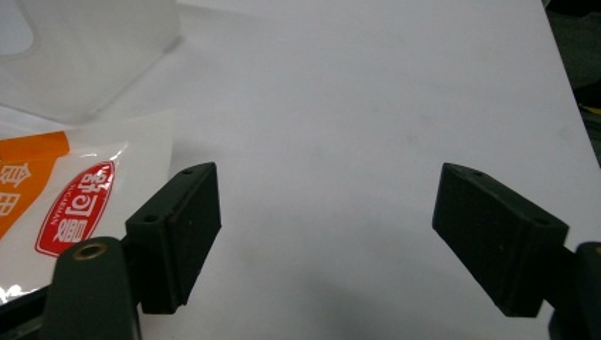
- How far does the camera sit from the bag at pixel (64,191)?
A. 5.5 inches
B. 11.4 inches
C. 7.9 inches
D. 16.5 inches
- A.
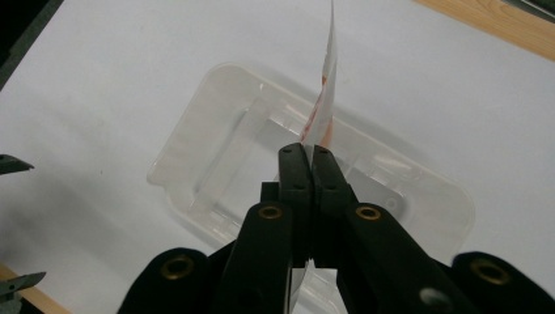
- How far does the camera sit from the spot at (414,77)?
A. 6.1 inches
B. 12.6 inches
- B.
